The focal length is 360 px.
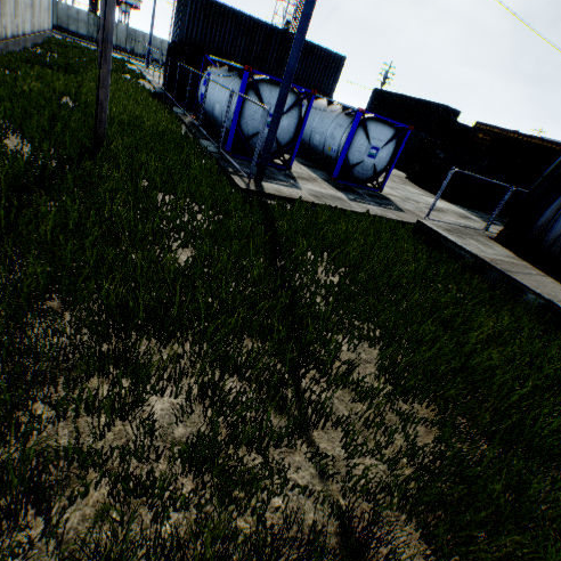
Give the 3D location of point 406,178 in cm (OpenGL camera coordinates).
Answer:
(886, 716, -2707)

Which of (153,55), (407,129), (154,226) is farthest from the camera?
(153,55)

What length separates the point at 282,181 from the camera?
1342cm

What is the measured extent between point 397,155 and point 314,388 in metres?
15.6

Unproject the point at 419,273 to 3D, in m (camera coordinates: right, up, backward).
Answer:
(3.18, 0.14, -8.70)

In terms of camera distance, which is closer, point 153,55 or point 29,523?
point 29,523

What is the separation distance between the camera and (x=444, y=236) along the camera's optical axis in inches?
462

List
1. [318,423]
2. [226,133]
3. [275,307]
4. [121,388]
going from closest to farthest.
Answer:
[121,388] < [318,423] < [275,307] < [226,133]

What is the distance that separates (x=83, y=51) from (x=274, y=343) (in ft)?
125

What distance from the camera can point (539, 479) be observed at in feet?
13.8

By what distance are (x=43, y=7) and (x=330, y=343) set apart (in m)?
39.7

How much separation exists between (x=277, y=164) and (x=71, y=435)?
46.2 feet

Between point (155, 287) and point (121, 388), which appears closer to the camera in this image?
point (121, 388)

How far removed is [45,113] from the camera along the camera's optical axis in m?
10.6

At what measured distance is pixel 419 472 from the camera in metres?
3.93

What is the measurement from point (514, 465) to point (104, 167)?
896 cm

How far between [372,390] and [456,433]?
3.76 feet

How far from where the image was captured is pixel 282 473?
3290mm

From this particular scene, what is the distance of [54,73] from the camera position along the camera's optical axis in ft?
57.9

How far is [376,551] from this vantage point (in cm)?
284

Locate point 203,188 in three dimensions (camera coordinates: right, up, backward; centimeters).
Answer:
(-199, 232, -937)

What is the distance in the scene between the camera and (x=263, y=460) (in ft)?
11.0

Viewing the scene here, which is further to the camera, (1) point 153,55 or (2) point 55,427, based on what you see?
(1) point 153,55
